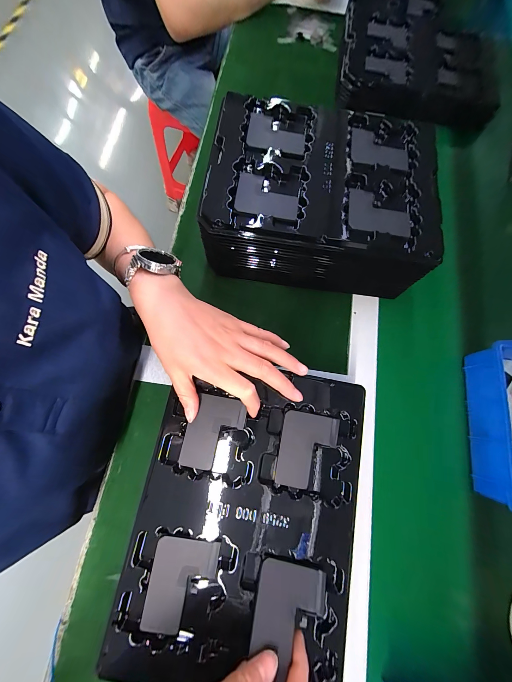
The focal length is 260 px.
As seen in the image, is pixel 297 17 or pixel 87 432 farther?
pixel 297 17

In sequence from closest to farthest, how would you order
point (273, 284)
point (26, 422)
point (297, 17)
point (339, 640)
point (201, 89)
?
point (26, 422) → point (339, 640) → point (273, 284) → point (297, 17) → point (201, 89)

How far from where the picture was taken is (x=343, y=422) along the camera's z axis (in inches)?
11.14

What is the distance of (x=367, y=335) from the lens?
0.387 meters

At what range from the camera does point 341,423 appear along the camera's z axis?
0.930 feet

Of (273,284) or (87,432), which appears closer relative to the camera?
(87,432)

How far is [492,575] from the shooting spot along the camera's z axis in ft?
1.260

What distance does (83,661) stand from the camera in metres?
0.284

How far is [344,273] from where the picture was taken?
356mm

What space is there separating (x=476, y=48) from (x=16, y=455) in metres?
0.933

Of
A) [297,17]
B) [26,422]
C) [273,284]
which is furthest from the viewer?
[297,17]

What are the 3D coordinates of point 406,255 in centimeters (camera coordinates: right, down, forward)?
(17.5, -9.9, 30.5)

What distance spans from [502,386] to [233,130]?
18.48 inches

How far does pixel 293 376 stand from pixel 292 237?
0.161 meters

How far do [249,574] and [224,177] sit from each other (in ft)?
1.415

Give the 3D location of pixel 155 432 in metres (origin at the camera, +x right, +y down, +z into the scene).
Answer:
(-0.134, 0.122, 0.347)

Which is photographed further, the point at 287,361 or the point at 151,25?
the point at 151,25

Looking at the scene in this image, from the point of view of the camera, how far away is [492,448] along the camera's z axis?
12.78 inches

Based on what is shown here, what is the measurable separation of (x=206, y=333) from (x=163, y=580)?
236mm

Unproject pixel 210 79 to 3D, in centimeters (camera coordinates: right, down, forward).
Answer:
(-13.4, -76.8, 76.7)

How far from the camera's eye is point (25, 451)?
0.188 meters

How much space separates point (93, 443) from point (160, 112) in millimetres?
1066

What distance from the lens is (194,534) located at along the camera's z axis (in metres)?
0.252
